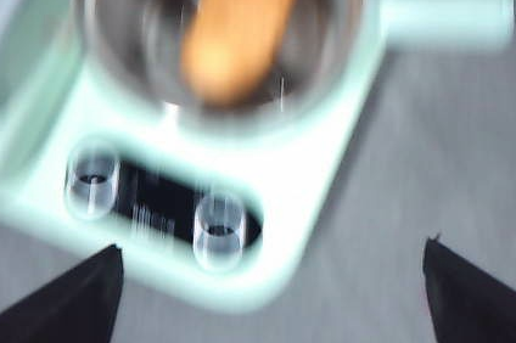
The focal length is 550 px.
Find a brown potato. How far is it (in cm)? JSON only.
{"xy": [234, 34], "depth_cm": 29.2}
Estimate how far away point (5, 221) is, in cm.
41.3
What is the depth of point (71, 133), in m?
0.36
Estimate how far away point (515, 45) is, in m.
0.42
